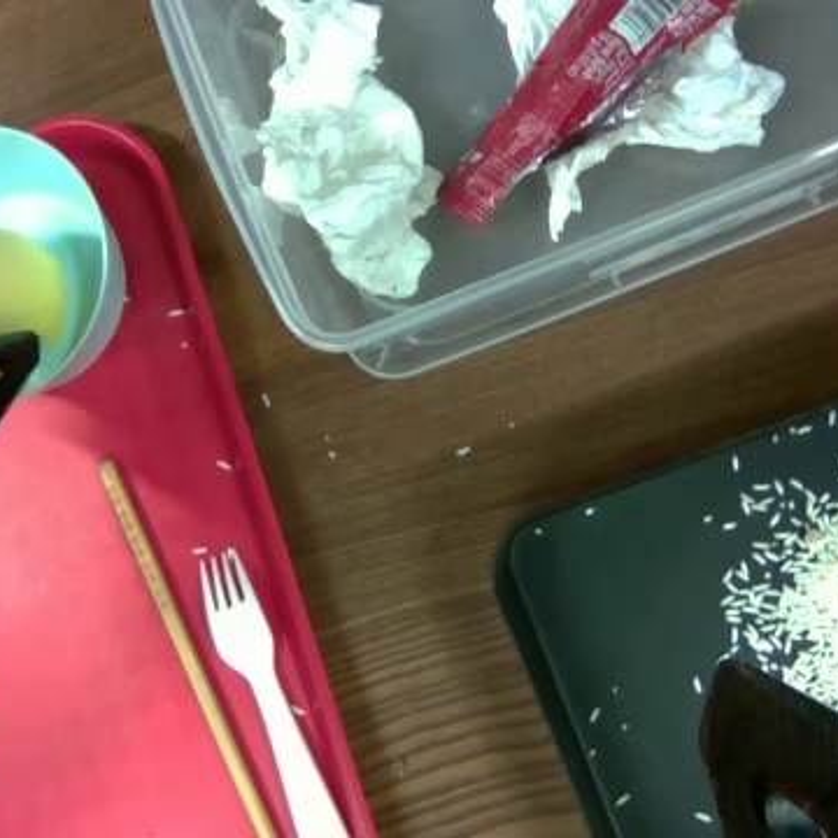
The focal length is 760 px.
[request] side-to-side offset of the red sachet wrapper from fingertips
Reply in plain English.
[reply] Maybe 106 mm to the right.
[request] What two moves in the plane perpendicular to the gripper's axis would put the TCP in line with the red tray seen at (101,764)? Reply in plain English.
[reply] I'd say 110 mm to the left and 217 mm down.
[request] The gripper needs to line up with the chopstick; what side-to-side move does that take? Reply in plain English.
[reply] Maybe 91 mm to the left.
